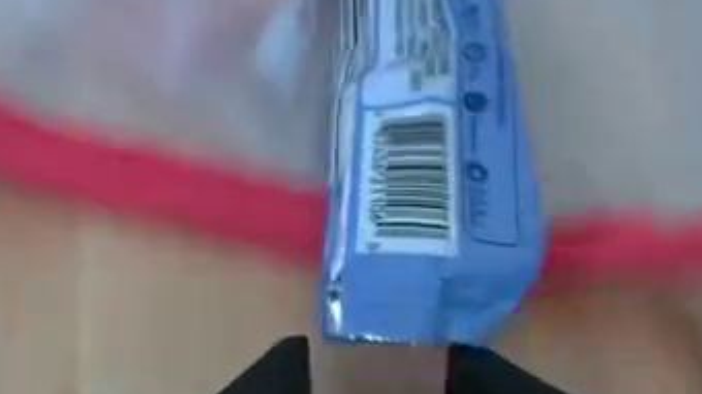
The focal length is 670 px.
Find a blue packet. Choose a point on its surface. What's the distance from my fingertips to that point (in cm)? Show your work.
Where the fingertips would meet: at (382, 372), depth ≈ 10.9 cm
Blue packet: at (434, 221), depth ≈ 9.6 cm
Forward = object depth - fingertip depth = 9.6 - 10.9 = -1.3 cm
Right of the fingertips ≈ 0.6 cm
Down from the fingertips ≈ -2.4 cm
Distance = √(forward² + right² + down²) = √((-1.3)² + 0.6² + (-2.4)²) = 2.8 cm
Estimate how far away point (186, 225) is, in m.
0.13
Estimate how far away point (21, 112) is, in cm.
14.6
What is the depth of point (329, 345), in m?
0.12
